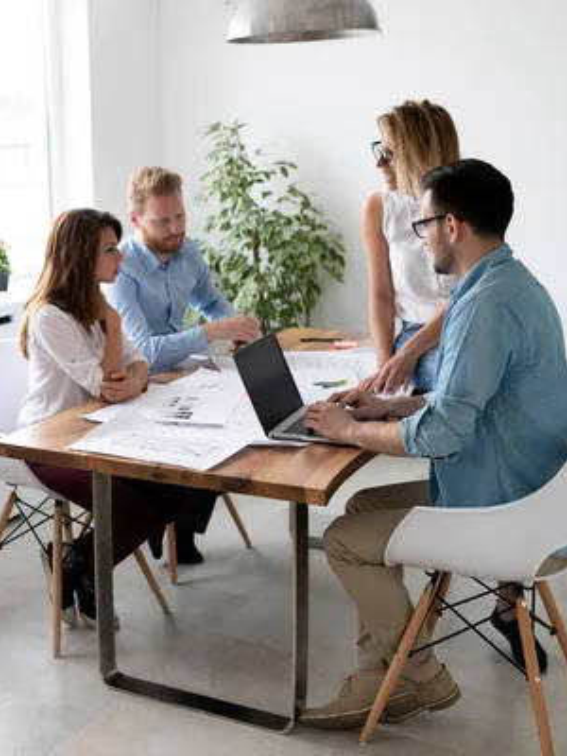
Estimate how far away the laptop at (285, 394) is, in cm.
315.8
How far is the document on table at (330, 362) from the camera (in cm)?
390.0
